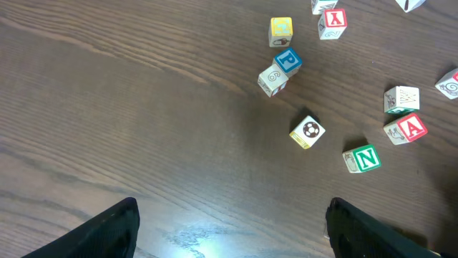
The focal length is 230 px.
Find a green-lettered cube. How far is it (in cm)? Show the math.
Pixel: (361, 158)
Endpoints: (358, 147), (366, 171)
Apparent span = √((366 − 358)² + (171 − 147)²) = 25 px
Real span ≈ 3.1 cm
Depth = focal length × real span ÷ apparent span = 230 × 3.1 ÷ 25 = 28.5 cm
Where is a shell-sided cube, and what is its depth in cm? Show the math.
Pixel: (401, 99)
Endpoints: (402, 86), (402, 113)
Apparent span = 113 − 86 = 27 px
Real span ≈ 3.7 cm
Depth = focal length × real span ÷ apparent span = 230 × 3.7 ÷ 27 = 31.5 cm
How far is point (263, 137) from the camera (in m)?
0.331
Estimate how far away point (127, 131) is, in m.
0.341
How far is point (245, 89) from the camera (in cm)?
34.7
